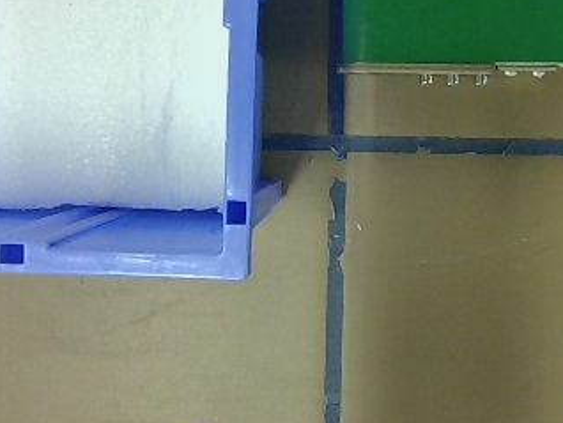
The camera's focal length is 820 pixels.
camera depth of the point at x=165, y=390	51 centimeters.
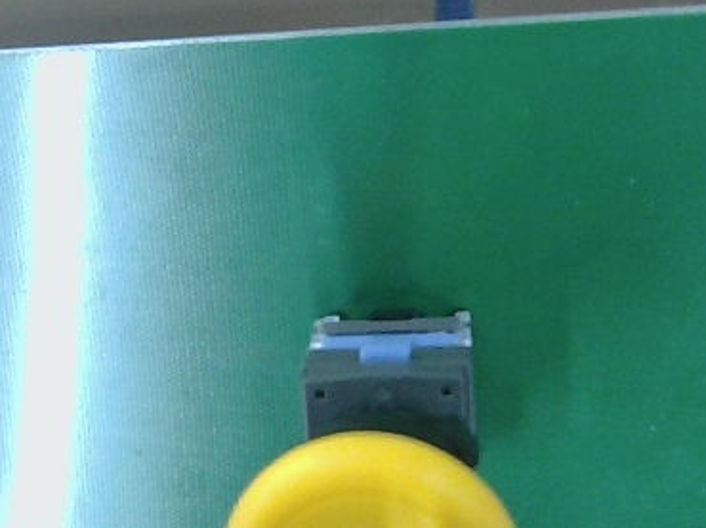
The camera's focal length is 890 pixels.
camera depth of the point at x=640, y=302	17 centimeters.
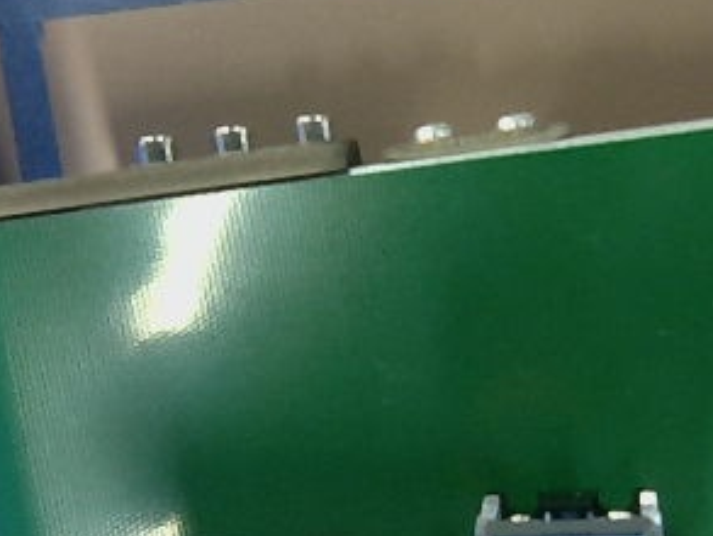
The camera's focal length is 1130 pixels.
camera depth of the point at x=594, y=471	19 centimeters.
